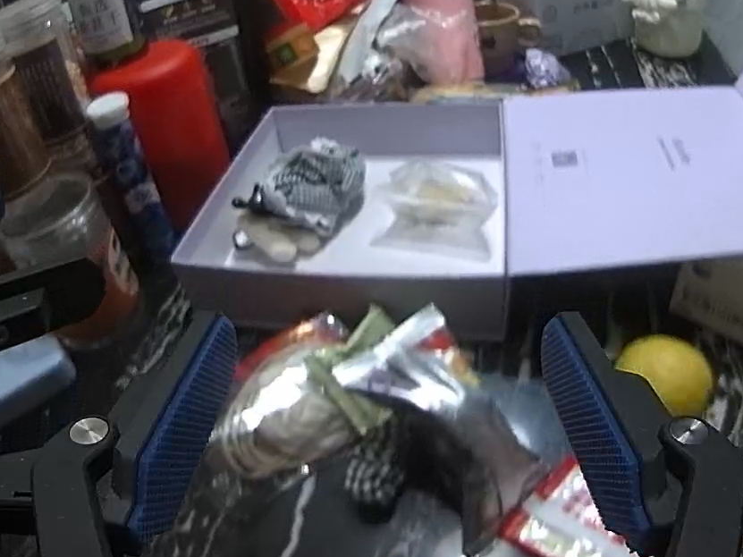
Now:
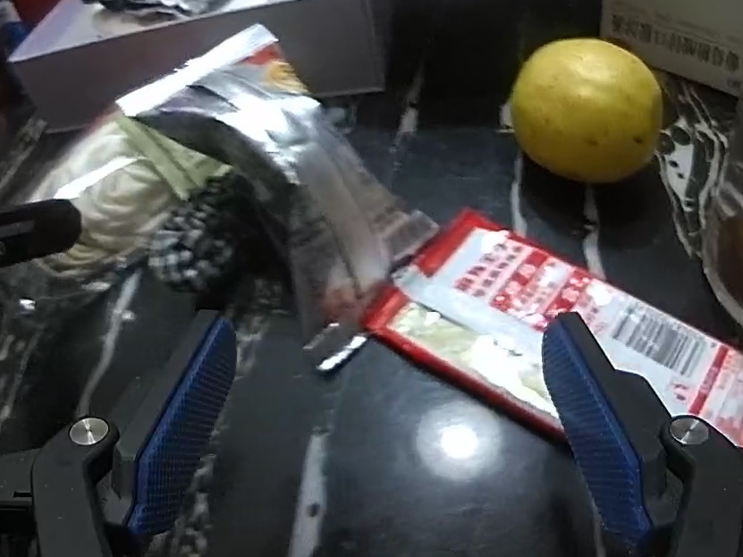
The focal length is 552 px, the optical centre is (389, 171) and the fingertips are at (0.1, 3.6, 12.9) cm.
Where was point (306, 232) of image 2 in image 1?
[477, 482]
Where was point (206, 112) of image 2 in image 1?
[405, 394]
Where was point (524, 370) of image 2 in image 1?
out of view
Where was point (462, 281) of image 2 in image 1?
[566, 505]
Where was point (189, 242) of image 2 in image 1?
[381, 474]
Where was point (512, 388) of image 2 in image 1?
out of view
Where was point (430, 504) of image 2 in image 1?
out of view
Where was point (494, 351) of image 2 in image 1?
[585, 551]
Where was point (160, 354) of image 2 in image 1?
[342, 544]
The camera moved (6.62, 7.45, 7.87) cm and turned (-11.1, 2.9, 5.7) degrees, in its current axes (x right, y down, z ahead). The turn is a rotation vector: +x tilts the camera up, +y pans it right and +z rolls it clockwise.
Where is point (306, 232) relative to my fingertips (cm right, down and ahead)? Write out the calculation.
In image 1: (477, 482)
Lens distortion: too large to triangulate
Depth by eye ≈ 17.0 cm
Right of the camera = (x - centre x) · depth / focal length = (306 - 389) · 17.0 / 552 = -2.6 cm
Down from the camera = (y - centre y) · depth / focal length = (232 - 171) · 17.0 / 552 = 1.9 cm
From the fingertips = (right, down, depth) - fingertips = (-2.6, 1.9, 17.0) - (0.1, 3.6, 12.9) = (-2.7, -1.7, 4.1) cm
Between the fingers? no
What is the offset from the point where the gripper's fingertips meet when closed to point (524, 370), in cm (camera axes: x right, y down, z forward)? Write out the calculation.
In image 1: out of view, so can't triangulate
Depth by eye ≈ 15.5 cm
Right of the camera ≈ 4.1 cm
Down from the camera ≈ 6.0 cm
From the fingertips = (right, down, depth) - fingertips = (4.1, 6.0, 15.5) - (0.1, 3.6, 12.9) = (4.0, 2.4, 2.6) cm
Between the fingers? no
